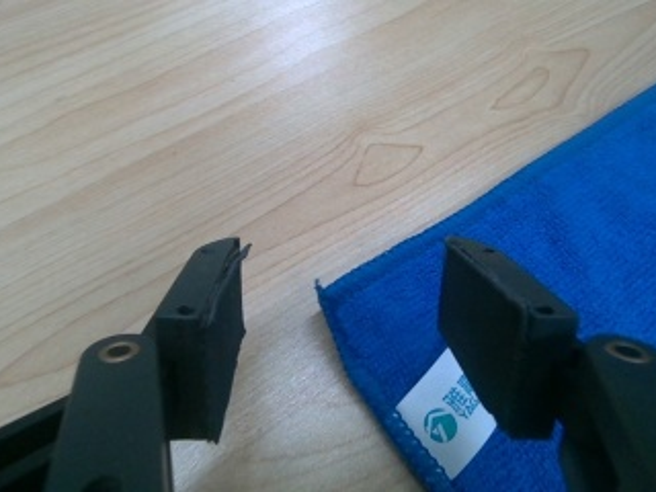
Locate a green logo with one point.
=> (x=447, y=419)
Say the depth of the spot at pixel (x=437, y=300). Measure in cm.
=> ~13.8 cm
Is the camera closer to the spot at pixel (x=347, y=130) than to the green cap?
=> I'd need a view that shows the green cap, and this one doesn't.
Say the depth of the spot at pixel (x=111, y=95). Measure in cm.
=> ~16.8 cm
